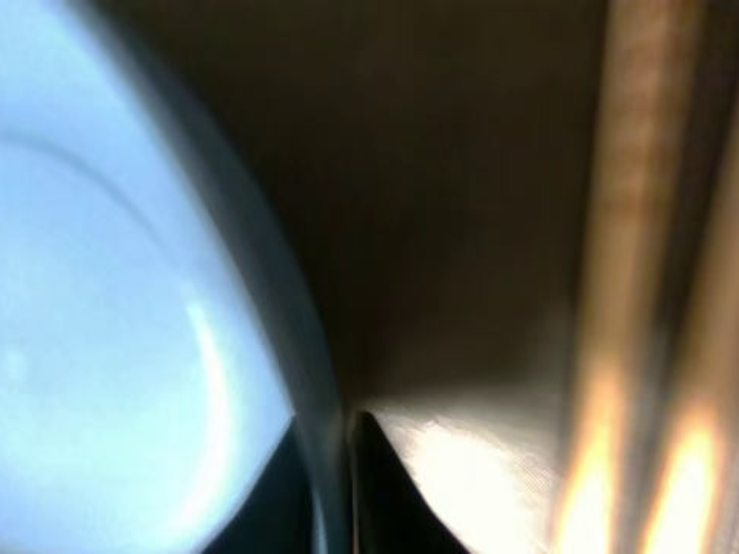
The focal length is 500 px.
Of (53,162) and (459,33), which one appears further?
(53,162)

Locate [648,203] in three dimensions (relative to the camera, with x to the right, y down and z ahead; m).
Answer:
(0.045, -0.012, 0.085)

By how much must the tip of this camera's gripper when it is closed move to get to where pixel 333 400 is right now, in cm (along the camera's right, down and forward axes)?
(0.1, -0.8, 1.3)

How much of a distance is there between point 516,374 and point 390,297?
28 mm

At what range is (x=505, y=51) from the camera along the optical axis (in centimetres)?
8.4

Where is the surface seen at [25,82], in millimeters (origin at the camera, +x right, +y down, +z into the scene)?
(-75, -43, 102)

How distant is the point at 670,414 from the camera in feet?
0.302

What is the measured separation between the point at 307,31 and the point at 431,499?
0.097 meters

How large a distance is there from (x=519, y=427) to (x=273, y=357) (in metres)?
0.052

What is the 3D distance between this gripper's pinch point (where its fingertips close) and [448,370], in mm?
30

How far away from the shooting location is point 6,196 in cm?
11.0

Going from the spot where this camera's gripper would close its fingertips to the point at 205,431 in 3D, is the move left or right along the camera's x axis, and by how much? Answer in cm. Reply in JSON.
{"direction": "left", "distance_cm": 3.0}

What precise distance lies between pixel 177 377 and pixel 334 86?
0.073 meters

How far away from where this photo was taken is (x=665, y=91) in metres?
0.080

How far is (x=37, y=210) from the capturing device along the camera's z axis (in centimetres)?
10.9

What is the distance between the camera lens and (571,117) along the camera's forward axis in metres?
0.085

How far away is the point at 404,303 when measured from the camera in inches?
3.89

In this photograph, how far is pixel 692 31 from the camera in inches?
3.07

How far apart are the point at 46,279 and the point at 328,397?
73mm

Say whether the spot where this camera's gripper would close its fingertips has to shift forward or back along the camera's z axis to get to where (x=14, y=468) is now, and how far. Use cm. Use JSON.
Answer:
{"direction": "forward", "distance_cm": 3.5}

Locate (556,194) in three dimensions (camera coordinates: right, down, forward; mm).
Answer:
(32, -14, 88)

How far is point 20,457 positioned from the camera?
0.419 ft

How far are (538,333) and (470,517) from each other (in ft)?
0.143
